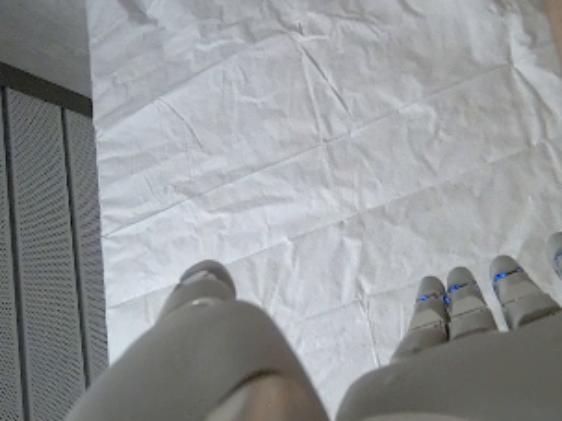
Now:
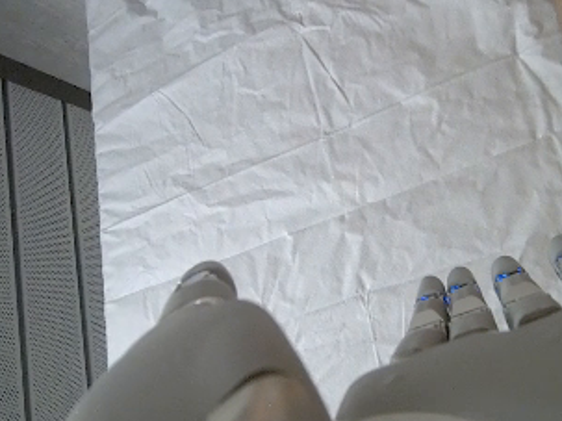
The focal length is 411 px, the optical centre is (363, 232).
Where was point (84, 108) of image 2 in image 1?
[85, 115]
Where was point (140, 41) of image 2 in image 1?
[140, 49]
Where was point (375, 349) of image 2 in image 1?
[374, 352]
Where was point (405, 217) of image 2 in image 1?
[403, 223]
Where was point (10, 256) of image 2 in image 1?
[9, 262]
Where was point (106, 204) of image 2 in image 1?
[107, 211]
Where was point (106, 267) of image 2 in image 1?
[107, 273]
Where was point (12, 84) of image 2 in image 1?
[12, 91]
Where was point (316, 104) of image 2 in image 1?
[315, 112]
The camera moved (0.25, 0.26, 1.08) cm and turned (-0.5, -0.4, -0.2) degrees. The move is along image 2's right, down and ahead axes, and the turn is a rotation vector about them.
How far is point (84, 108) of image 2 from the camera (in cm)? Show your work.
Match in image 1: (85, 115)
Lens distortion: small, but non-square pixels can throw off triangulation
Depth by eye: about 157.2 cm
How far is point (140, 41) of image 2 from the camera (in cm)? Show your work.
Match in image 1: (140, 49)
Lens distortion: small, but non-square pixels can throw off triangulation
Depth by eye: about 79.5 cm
